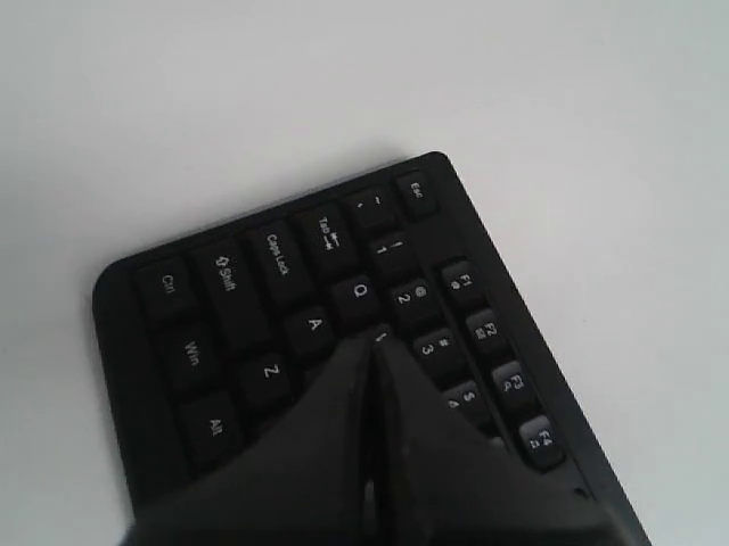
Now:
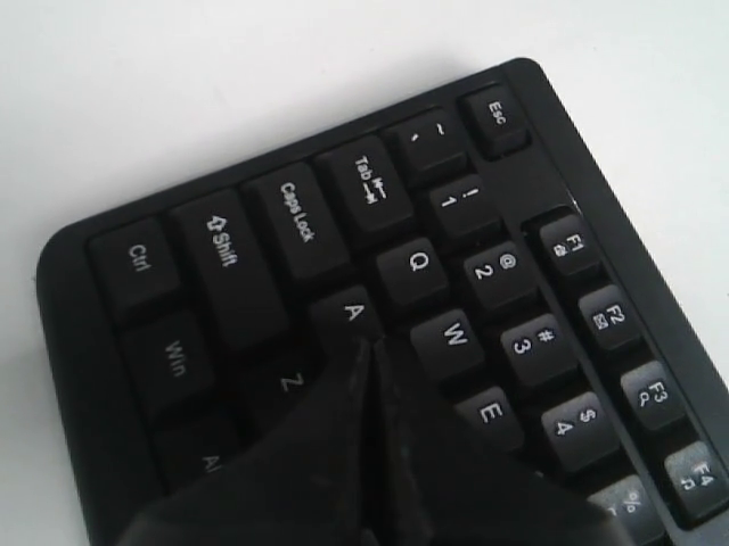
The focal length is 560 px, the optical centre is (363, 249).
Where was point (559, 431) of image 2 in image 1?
[450, 407]
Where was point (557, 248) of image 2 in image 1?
[453, 283]
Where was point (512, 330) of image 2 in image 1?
[421, 338]
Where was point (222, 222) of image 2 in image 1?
[226, 260]
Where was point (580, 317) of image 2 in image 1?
[466, 330]
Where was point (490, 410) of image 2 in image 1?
hidden
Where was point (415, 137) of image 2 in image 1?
[360, 204]
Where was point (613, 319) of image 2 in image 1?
[489, 332]
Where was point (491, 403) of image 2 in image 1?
hidden
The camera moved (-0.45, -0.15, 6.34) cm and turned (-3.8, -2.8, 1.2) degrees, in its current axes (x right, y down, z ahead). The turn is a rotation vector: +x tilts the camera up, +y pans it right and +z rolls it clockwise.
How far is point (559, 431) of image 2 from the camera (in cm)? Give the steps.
Same point in image 1: (450, 407)
Lens distortion: small
Without the rotation = (450, 407) rotated by (3.8, 2.8, -1.2) degrees = (480, 367)
Disparity in x = 480 − 559 = -79 px
Pixels from centre = 480 − 363 = 117 px
Depth = (focal length × move right − pixels from centre × move ahead) / disparity = (560 × (-0.45) − 117 × 6.34) / (-79) = (-252 − 741.78) / (-79) = -993.78 / (-79) = 12.6 cm
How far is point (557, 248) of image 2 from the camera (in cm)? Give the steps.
Same point in image 1: (453, 283)
Lens distortion: small
Without the rotation = (453, 283) rotated by (3.8, 2.8, -1.2) degrees = (481, 244)
Disparity in x = 481 − 557 = -76 px
Pixels from centre = 481 − 363 = 118 px
Depth = (focal length × move right − pixels from centre × move ahead) / disparity = (560 × (-0.45) − 118 × 6.34) / (-76) = (-252 − 748.12) / (-76) = -1000.12 / (-76) = 13.2 cm
